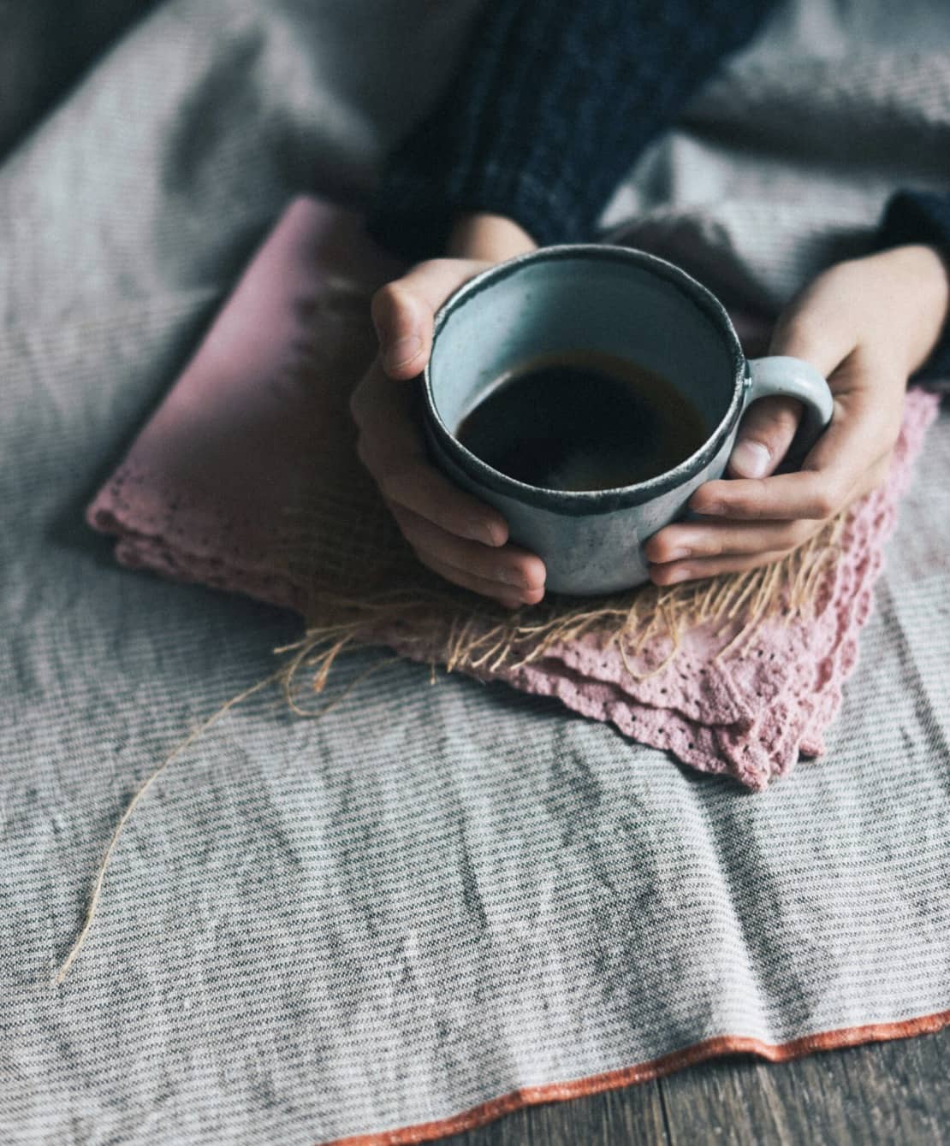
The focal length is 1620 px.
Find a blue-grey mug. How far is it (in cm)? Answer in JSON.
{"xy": [629, 333], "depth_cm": 50.4}
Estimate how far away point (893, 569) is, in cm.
53.7
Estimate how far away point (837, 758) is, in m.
0.502
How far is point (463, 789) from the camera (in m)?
0.503
